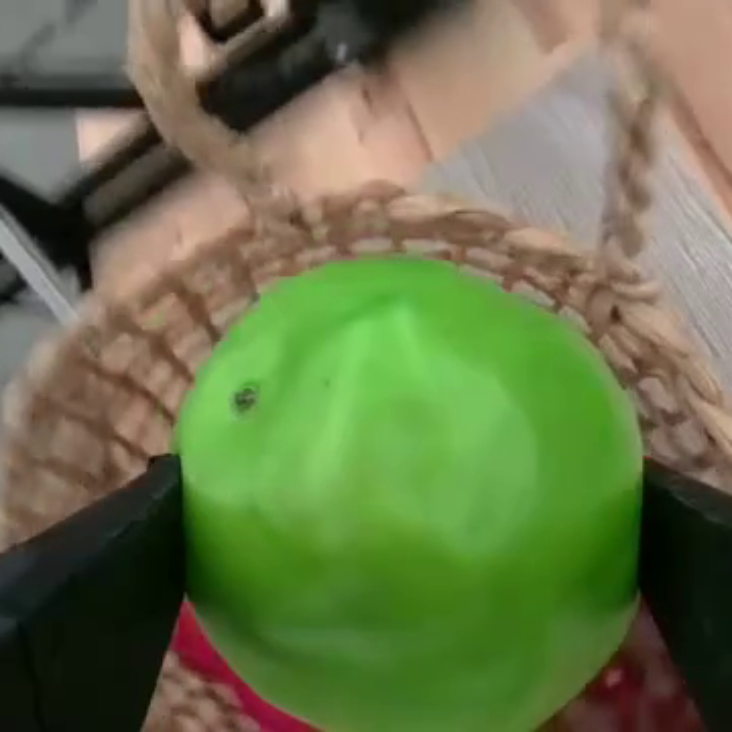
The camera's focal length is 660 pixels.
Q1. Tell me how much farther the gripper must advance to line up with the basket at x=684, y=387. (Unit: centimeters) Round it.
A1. 7

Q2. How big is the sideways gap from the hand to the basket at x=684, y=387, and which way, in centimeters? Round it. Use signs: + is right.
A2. +8

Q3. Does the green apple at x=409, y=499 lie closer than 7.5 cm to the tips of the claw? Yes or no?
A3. yes

